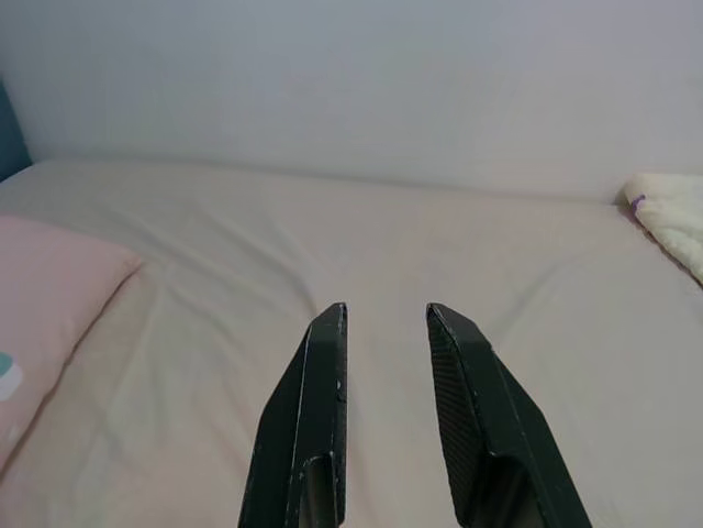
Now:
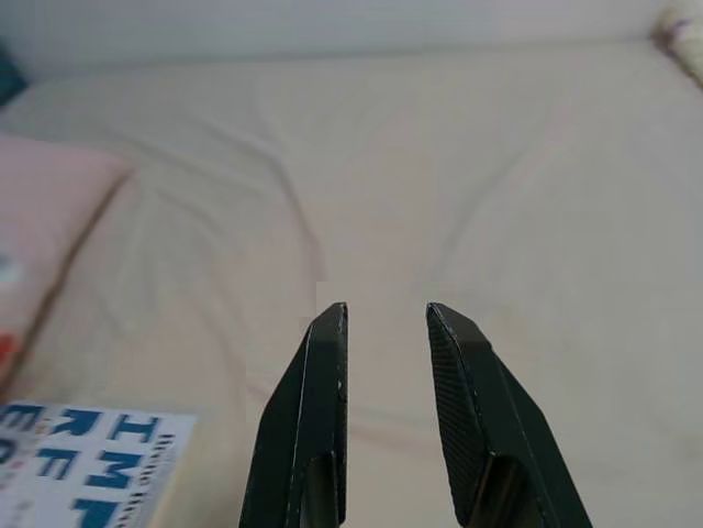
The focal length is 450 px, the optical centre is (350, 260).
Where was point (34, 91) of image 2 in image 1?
[39, 169]
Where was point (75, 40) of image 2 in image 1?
[94, 127]
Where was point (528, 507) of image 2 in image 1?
on the gripper
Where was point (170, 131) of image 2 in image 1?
[182, 228]
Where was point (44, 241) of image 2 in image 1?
[51, 339]
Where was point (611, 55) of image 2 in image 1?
[587, 214]
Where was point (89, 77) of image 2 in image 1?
[99, 162]
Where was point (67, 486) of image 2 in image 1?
out of view
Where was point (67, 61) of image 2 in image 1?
[79, 144]
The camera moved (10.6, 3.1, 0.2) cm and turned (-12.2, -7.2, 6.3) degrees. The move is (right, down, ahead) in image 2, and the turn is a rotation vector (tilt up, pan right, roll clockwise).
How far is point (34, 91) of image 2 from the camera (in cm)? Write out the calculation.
In image 1: (39, 169)
Lens distortion: small
Corrected for the turn = (39, 169) rotated by (12.2, 7.2, -6.3) degrees = (89, 107)
Disparity in x = 89 - 34 = 55 px
Pixels from centre = 89 - 350 = -261 px
Depth = (focal length * move right - pixels from centre * move ahead) / disparity = (450 * 10.6 - (-261) * 0.2) / 55 = (4770 - (-52.2)) / 55 = 4822.2 / 55 = 87.7 cm
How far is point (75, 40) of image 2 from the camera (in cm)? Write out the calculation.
In image 1: (94, 127)
Lens distortion: small
Corrected for the turn = (94, 127) rotated by (12.2, 7.2, -6.3) degrees = (129, 55)
Disparity in x = 129 - 75 = 54 px
Pixels from centre = 129 - 350 = -221 px
Depth = (focal length * move right - pixels from centre * move ahead) / disparity = (450 * 10.6 - (-221) * 0.2) / 54 = (4770 - (-44.2)) / 54 = 4814.2 / 54 = 89.2 cm
